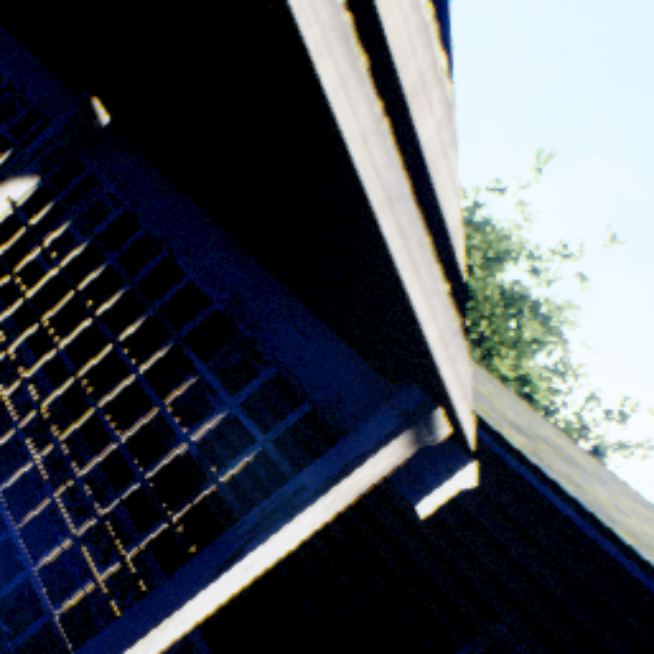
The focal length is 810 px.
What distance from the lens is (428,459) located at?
4.71 meters

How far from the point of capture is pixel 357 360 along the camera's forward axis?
17.4 feet

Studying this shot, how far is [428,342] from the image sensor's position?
3.83 metres

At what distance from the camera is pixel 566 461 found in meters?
9.44

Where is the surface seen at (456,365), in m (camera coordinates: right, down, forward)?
(0.57, 0.22, 4.04)

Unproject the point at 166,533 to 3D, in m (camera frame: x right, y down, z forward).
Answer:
(-1.89, 2.46, 9.34)

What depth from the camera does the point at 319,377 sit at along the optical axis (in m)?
5.33

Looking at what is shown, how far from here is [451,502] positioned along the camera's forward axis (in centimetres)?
846

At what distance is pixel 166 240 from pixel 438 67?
400 cm

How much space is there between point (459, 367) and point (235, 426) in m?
6.24

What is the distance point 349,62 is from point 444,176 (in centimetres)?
68

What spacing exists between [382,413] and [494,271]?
184 ft

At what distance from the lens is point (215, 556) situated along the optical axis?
429 cm

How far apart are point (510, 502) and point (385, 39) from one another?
244 inches

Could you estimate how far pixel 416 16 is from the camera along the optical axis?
2897 millimetres

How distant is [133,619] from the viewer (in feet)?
13.8

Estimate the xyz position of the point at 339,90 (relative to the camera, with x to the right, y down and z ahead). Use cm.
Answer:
(1, -71, 286)
